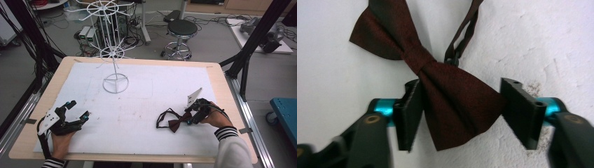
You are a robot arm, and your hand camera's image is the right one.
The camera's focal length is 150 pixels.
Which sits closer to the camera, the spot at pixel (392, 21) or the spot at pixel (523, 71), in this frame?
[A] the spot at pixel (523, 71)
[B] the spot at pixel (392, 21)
B

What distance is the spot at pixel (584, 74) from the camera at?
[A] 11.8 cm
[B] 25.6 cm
A

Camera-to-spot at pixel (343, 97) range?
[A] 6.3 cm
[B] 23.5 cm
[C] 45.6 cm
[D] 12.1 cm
D

